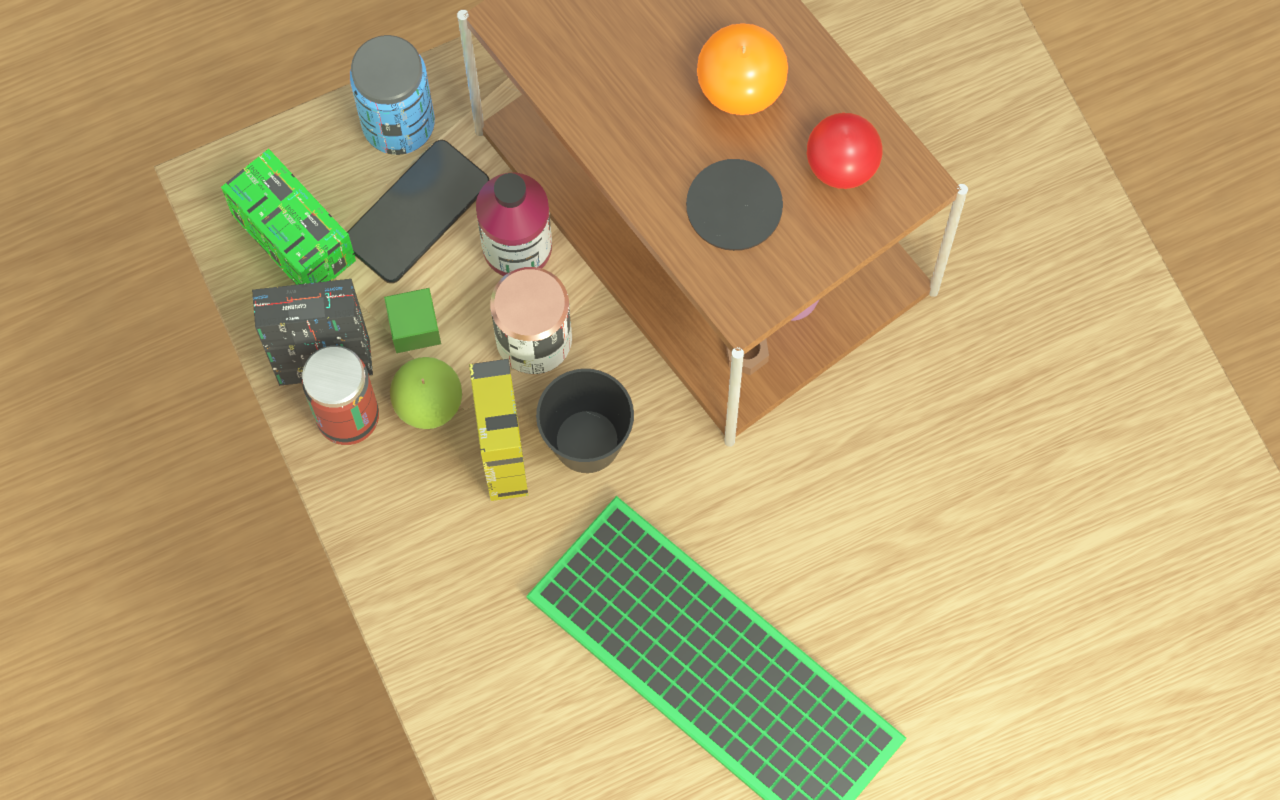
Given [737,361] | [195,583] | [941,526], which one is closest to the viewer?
[737,361]

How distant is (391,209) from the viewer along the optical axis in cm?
281.0

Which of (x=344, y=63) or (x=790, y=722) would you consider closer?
(x=790, y=722)

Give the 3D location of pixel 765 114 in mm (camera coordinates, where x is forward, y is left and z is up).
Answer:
(2552, -113, 256)

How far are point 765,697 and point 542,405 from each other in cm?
34.3

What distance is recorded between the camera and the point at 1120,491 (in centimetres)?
273.0

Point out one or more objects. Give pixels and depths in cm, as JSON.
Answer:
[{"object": "ball", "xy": [844, 150], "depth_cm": 247.3}, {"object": "cup", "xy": [585, 418], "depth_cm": 275.0}]

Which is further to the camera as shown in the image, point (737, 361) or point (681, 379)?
point (681, 379)

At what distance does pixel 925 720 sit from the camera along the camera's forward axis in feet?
8.743

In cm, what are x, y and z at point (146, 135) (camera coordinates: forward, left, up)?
(360.4, 62.5, 33.5)

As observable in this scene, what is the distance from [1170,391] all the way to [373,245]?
79.0cm

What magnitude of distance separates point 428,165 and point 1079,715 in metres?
0.831

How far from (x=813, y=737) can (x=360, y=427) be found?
1.699 ft

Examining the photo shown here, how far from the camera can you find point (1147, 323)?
278.1cm

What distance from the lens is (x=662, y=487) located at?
107.60 inches

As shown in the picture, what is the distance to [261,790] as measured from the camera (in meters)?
3.355

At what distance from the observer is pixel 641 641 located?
267.1cm

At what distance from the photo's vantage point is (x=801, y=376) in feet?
9.012
